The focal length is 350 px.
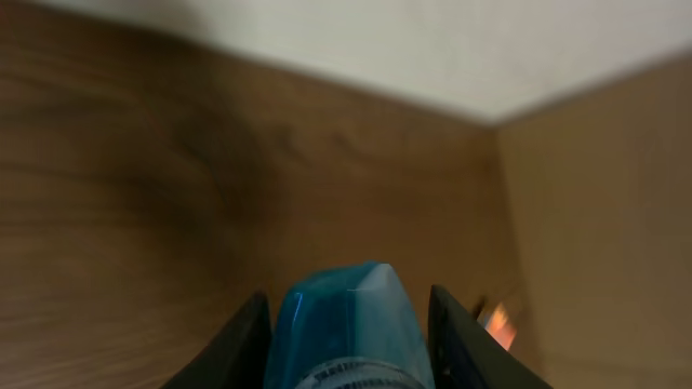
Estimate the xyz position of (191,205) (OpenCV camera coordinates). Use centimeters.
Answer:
(-11.7, 1.0, 27.1)

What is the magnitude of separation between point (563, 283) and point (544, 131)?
0.247 metres

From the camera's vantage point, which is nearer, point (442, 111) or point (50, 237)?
point (50, 237)

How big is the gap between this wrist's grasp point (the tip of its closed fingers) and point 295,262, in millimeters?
230

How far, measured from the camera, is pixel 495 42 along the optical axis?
37.9cm

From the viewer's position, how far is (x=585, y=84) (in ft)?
1.686

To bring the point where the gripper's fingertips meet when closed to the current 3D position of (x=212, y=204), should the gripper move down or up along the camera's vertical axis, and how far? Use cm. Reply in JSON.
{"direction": "up", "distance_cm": 2.5}

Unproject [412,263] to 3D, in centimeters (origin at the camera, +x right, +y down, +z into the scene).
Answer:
(8.3, 8.4, 41.8)

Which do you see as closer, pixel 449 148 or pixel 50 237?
pixel 50 237

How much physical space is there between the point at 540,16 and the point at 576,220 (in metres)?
0.344

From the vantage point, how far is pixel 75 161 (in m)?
0.231

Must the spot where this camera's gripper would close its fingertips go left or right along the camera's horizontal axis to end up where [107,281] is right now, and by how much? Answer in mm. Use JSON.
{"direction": "left", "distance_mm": 154}

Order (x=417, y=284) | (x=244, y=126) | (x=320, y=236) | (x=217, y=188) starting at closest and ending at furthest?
(x=217, y=188) < (x=244, y=126) < (x=320, y=236) < (x=417, y=284)

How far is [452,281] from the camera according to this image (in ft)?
1.505

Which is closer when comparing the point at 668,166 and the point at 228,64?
the point at 228,64

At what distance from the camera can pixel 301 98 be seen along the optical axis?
36.0 cm

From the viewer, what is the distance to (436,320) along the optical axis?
3.42 inches

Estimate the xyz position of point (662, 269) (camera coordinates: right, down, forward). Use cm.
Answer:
(43.9, 10.5, 47.8)

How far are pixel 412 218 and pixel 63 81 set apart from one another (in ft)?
1.169

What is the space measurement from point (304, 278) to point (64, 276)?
0.176 m

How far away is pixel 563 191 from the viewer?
555 millimetres

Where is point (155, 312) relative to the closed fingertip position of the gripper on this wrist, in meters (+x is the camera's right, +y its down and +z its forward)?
(-0.130, 0.048, 0.147)

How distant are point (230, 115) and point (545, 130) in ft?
1.653

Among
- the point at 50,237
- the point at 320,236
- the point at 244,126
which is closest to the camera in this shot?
the point at 50,237

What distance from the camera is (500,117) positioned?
0.610m

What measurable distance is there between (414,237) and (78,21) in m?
0.376

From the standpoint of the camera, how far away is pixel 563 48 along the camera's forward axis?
15.98 inches
